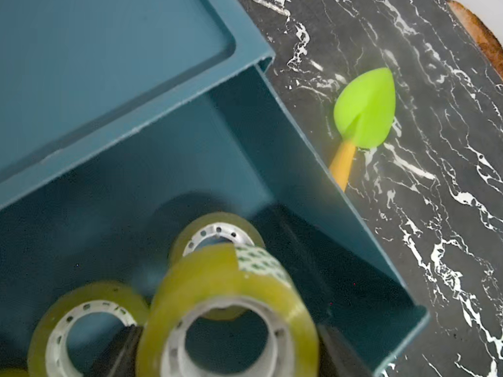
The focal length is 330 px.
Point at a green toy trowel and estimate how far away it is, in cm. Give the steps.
Position in the image: (364, 110)
Edge pixels: (336, 126), (388, 130)
Size in pixels = sqrt((388 - 336)^2 + (130 - 126)^2) = 52 px
Physical size ≈ 6.3 cm
Depth = focal length * physical size / size in pixels = 330 * 6.3 / 52 = 40.0 cm
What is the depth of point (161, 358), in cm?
7.8
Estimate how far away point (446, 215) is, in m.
0.389
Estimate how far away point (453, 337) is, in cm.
35.0
